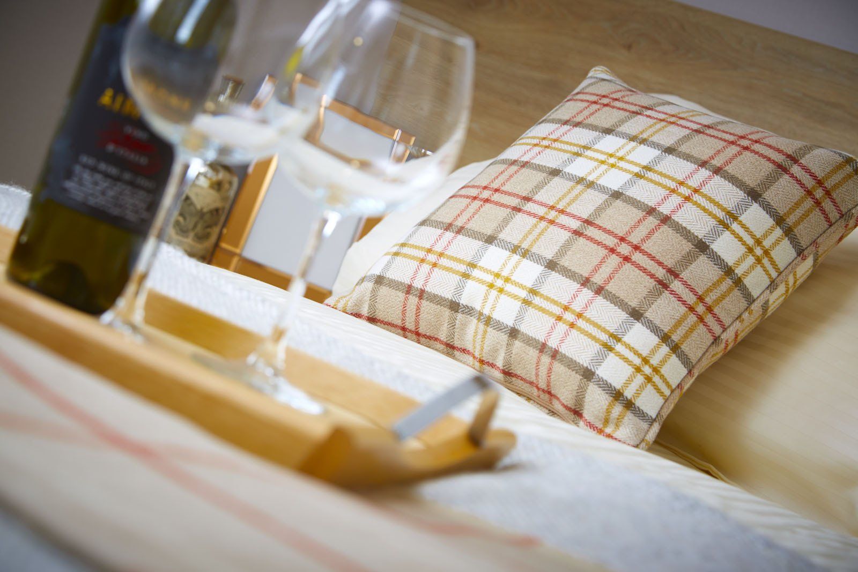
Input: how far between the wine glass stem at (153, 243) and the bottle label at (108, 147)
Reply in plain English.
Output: Around 7.1 cm, point to point.
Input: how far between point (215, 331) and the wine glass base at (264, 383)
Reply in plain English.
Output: Around 11.6 cm, point to point.
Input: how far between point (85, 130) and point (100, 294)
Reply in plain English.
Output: Around 9.1 cm, point to point.
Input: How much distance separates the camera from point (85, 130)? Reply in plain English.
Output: 61.3 cm or so.
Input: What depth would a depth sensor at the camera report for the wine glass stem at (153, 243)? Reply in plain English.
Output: I'd estimate 58.0 cm.
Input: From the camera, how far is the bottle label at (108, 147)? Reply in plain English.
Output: Its depth is about 61.3 cm.
